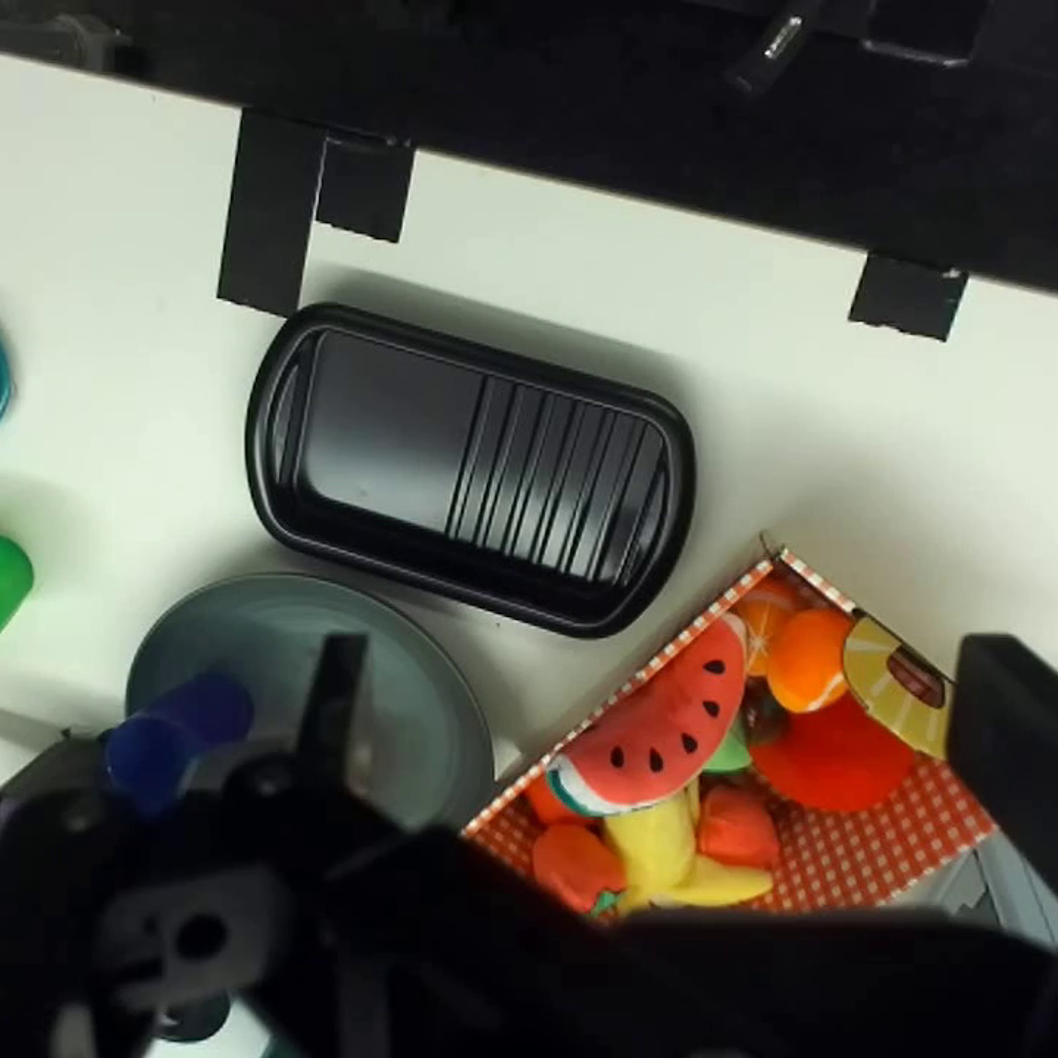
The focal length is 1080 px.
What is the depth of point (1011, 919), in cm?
62.7
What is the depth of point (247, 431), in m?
0.64
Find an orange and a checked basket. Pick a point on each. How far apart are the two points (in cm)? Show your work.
Orange: pixel (808, 661), depth ≈ 53.4 cm
Checked basket: pixel (877, 851), depth ≈ 58.0 cm
Gap across the image ≈ 12.0 cm
Depth gap = 58.0 - 53.4 = 4.6 cm
Total distance = sqrt(gap across the image^2 + depth gap^2) = sqrt(12.0^2 + 4.6^2) = 12.9 cm
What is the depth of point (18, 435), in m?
0.71
